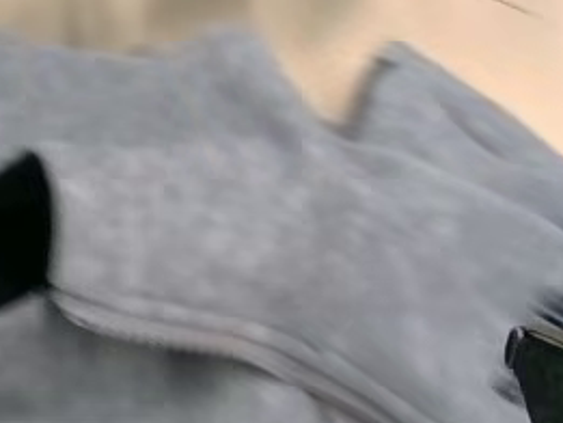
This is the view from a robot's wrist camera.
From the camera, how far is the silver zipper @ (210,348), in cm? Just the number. 21.8
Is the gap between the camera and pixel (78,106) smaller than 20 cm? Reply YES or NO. NO
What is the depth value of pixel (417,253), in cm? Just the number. 26.0
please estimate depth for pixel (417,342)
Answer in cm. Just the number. 25.0
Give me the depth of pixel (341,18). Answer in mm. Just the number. 420
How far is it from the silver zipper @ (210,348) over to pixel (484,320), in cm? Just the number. 8.7
